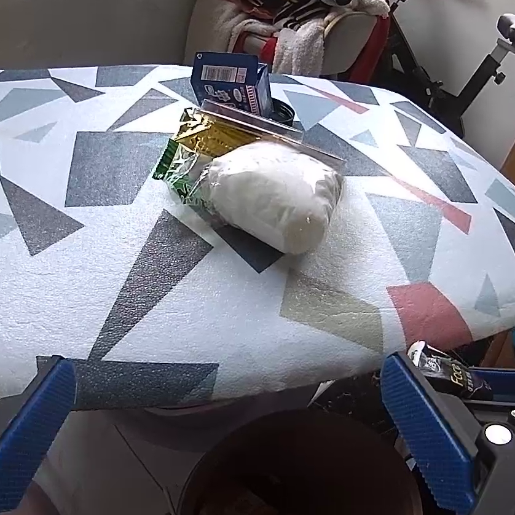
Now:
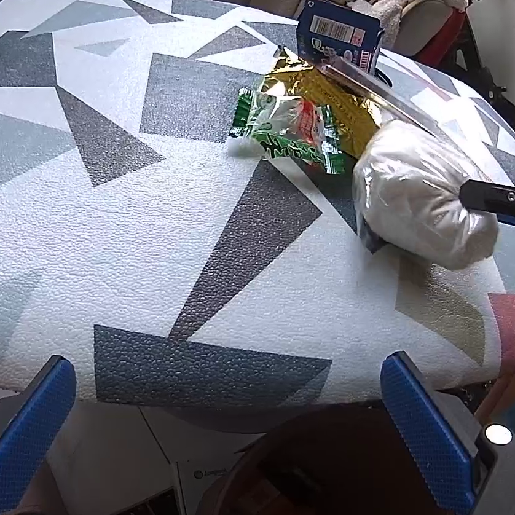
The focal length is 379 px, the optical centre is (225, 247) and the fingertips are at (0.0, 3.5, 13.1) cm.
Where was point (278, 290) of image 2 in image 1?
[172, 314]
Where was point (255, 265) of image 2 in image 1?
[154, 298]
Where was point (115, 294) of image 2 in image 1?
[50, 333]
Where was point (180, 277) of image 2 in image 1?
[96, 315]
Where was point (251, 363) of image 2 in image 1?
[151, 372]
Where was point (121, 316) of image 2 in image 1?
[54, 348]
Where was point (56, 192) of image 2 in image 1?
[4, 264]
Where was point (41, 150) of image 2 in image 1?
out of view
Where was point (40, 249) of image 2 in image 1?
out of view
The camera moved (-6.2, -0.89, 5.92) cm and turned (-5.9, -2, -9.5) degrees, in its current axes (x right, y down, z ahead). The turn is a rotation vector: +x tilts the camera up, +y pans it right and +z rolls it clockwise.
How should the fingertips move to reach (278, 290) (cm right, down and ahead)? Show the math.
Same point in image 1: (172, 314)
Lens distortion: small
Without the rotation = (172, 314) rotated by (5.9, 2, 9.5) degrees = (179, 266)
Parallax in x = 179 - 278 = -99 px
Pixels from centre = 179 - 225 = -46 px
Depth = (focal length * move right - pixels from centre * move ahead) / parallax = (379 * (-6.2) - (-46) * 5.92) / (-99) = (-2349.8 - (-272.32)) / (-99) = -2077.48 / (-99) = 21.0 cm
Right of the camera = (x - centre x) * depth / focal length = (278 - 225) * 21.0 / 379 = 2.9 cm
Down from the camera = (y - centre y) * depth / focal length = (290 - 247) * 21.0 / 379 = 2.4 cm
Offset = (right, down, depth) - fingertips = (2.9, 2.4, 21.0) - (0.0, 3.5, 13.1) = (2.9, -1.1, 7.9) cm
Between the fingers? no
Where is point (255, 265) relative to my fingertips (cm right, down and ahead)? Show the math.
Same point in image 1: (154, 298)
Lens distortion: small
Without the rotation = (154, 298) rotated by (5.9, 2, 9.5) degrees = (164, 248)
Parallax in x = 164 - 255 = -91 px
Pixels from centre = 164 - 225 = -61 px
Depth = (focal length * move right - pixels from centre * move ahead) / parallax = (379 * (-6.2) - (-61) * 5.92) / (-91) = (-2349.8 - (-361.12)) / (-91) = -1988.68 / (-91) = 21.9 cm
Right of the camera = (x - centre x) * depth / focal length = (255 - 225) * 21.9 / 379 = 1.7 cm
Down from the camera = (y - centre y) * depth / focal length = (265 - 247) * 21.9 / 379 = 1.0 cm
Offset = (right, down, depth) - fingertips = (1.7, 1.0, 21.9) - (0.0, 3.5, 13.1) = (1.7, -2.5, 8.8) cm
Between the fingers? no
